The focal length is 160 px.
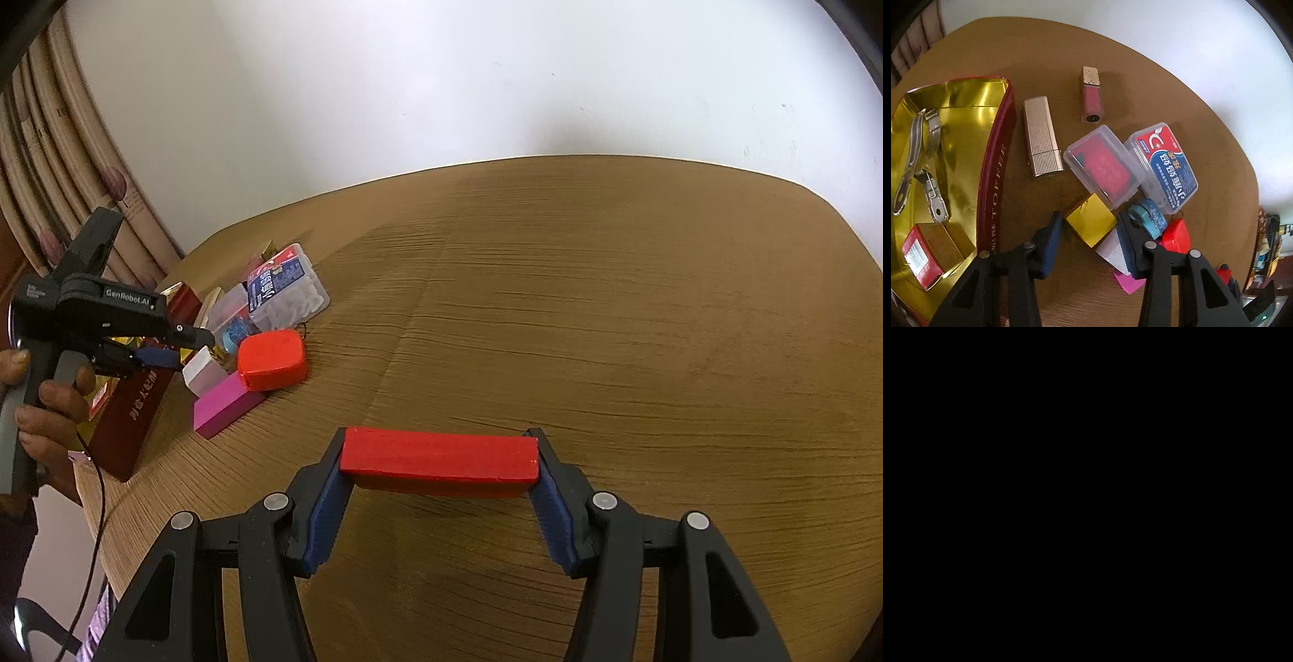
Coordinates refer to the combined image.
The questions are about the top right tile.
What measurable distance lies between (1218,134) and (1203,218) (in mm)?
200

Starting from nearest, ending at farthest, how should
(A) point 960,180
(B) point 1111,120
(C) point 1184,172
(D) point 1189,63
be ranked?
(A) point 960,180
(C) point 1184,172
(B) point 1111,120
(D) point 1189,63

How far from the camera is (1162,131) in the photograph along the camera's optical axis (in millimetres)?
142

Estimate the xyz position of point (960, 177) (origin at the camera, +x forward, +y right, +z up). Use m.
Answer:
(0.112, -0.127, -0.005)

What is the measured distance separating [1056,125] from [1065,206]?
3.23 inches

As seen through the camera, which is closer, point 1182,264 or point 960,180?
point 1182,264

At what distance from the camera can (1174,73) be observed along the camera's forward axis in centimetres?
25.6

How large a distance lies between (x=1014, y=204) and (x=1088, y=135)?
0.091m

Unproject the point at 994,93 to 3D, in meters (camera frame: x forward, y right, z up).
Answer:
(0.114, -0.093, 0.077)

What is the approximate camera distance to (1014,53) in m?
0.165

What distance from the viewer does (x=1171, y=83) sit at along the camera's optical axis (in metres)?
0.236

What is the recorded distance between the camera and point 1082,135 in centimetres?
15.7

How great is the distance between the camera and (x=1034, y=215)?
126mm

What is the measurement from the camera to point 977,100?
11.8 centimetres

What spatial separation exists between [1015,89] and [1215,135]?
36.1 cm

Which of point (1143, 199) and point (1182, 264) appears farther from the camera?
point (1143, 199)

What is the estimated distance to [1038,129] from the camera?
12.5cm
